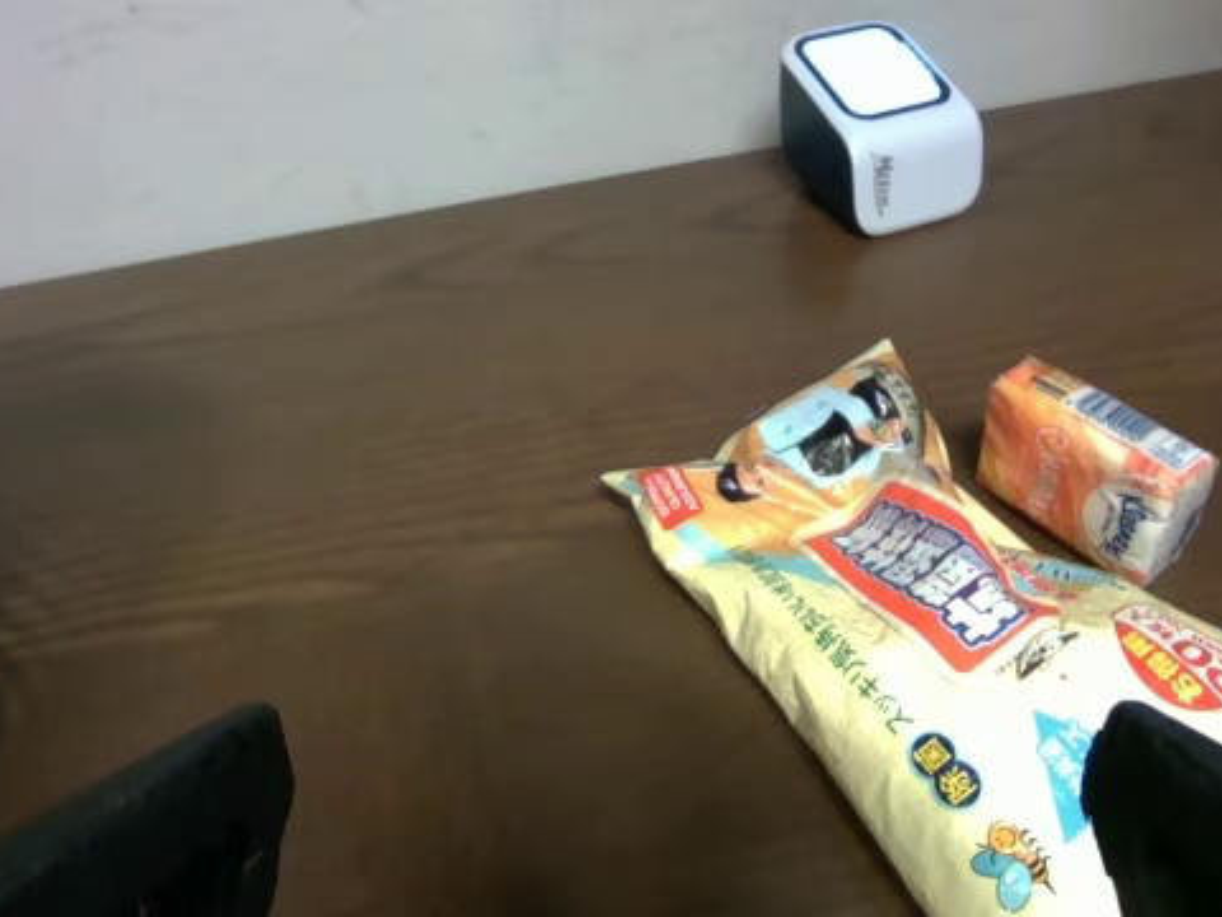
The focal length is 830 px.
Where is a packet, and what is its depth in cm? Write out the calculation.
Position in the image: (1085, 462)
Edge pixels: (1051, 531), (1124, 405)
Apparent size = √((1124 - 1051)² + (531 - 405)²) = 146 px
True size ≈ 5.2 cm
Depth = focal length · true size / apparent size = 830 · 5.2 / 146 = 29.6 cm
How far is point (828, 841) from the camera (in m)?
0.23
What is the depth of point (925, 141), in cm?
46.0
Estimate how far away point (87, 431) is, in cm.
40.6
